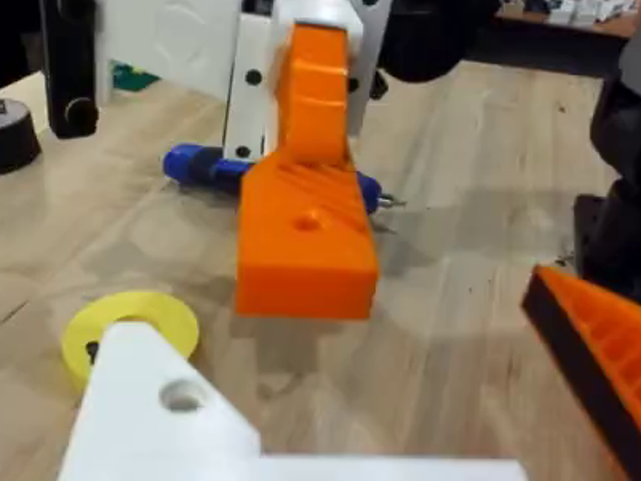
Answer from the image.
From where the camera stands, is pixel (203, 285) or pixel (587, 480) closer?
pixel (587, 480)
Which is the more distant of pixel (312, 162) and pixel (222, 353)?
pixel (222, 353)
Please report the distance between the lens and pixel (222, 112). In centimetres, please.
72.3
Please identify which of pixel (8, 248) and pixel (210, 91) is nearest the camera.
pixel (210, 91)
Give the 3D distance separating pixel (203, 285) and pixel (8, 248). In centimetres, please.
17.4
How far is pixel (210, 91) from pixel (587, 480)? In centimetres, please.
29.5
